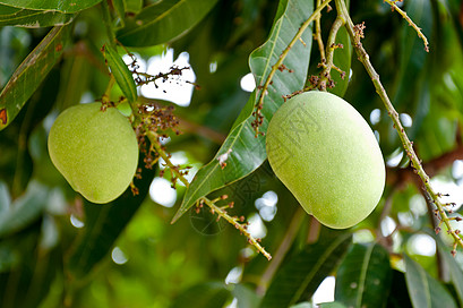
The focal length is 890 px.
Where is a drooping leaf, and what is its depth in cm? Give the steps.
Location: (105, 227)
Edges: (69, 272), (149, 170)
Size in pixels = sqrt((149 - 69)^2 + (272 - 170)^2) = 130 px
Real size ≈ 12.5 cm
Distance from the camera = focal length * real size / size in pixels = 890 * 12.5 / 130 = 85.6 cm
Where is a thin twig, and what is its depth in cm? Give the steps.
Location: (206, 199)
Edges: (146, 134), (271, 258)
Size in pixels = sqrt((271 - 146)^2 + (258 - 134)^2) = 176 px
Real size ≈ 11.7 cm
Distance from the camera = focal length * real size / size in pixels = 890 * 11.7 / 176 = 59.2 cm
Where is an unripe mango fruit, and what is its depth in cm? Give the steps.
Location: (326, 157)
Edges: (291, 99), (363, 219)
Size in pixels = sqrt((363 - 291)^2 + (219 - 99)^2) = 140 px
Real size ≈ 8.8 cm
Distance from the camera = focal length * real size / size in pixels = 890 * 8.8 / 140 = 55.9 cm
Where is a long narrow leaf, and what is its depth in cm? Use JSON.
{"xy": [365, 282], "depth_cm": 81.2}
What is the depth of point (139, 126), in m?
0.646
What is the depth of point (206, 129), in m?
1.098
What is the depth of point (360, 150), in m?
0.562
